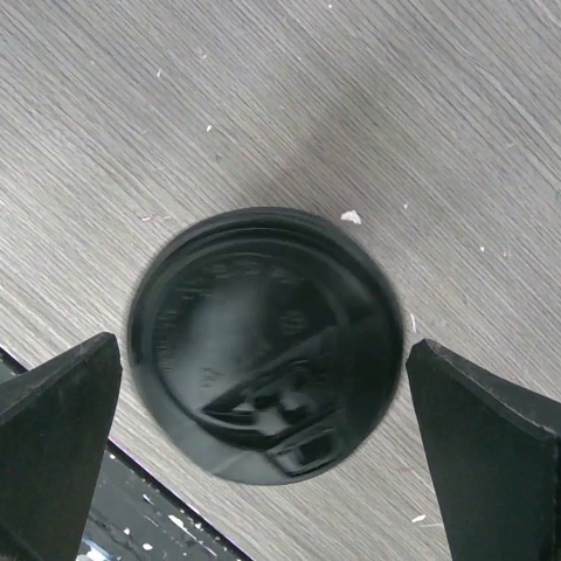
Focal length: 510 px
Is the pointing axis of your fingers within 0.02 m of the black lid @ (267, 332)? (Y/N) Y
